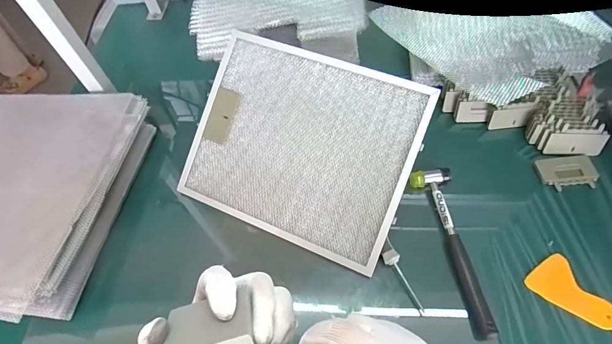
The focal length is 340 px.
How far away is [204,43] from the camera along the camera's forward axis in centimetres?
57.1

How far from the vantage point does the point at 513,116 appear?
58.2 cm

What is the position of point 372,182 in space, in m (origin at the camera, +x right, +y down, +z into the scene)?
(0.096, 0.015, 0.493)

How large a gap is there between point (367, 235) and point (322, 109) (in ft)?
0.646

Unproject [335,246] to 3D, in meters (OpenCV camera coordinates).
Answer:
(0.043, 0.107, 0.494)

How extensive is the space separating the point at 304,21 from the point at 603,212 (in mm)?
593

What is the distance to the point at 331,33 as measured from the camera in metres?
0.523

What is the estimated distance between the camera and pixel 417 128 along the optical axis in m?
0.481

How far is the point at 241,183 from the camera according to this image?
0.546 m

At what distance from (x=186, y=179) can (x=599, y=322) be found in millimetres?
608

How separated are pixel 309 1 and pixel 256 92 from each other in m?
0.170

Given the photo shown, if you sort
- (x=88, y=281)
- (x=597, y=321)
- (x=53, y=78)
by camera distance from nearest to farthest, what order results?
(x=597, y=321)
(x=88, y=281)
(x=53, y=78)

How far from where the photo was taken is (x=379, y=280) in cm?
48.1

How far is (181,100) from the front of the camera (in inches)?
44.27

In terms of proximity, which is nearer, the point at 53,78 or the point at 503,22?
the point at 503,22

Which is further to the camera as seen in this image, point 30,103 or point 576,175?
point 30,103

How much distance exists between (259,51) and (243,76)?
0.047m

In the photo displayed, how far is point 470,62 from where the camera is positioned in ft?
1.868

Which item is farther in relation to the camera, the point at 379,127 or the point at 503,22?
the point at 503,22

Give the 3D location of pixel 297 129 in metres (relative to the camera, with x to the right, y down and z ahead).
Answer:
(-0.014, -0.065, 0.527)

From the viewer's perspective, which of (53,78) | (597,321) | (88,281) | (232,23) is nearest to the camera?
(597,321)

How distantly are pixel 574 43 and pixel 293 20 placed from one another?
1.534 feet

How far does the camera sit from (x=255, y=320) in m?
0.245
